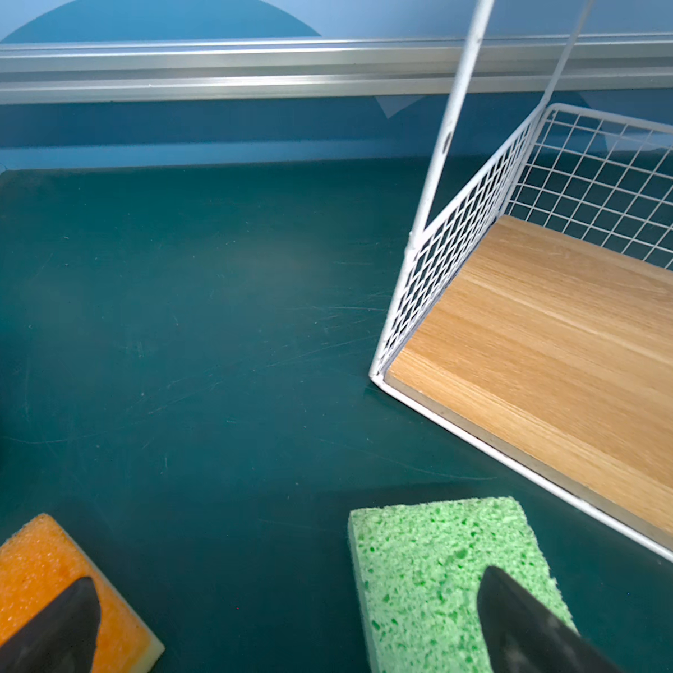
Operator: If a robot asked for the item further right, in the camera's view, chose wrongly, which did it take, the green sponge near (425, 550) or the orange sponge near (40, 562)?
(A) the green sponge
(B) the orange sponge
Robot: (B) the orange sponge
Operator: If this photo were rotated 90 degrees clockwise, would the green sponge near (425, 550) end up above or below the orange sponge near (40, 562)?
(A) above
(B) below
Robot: (B) below
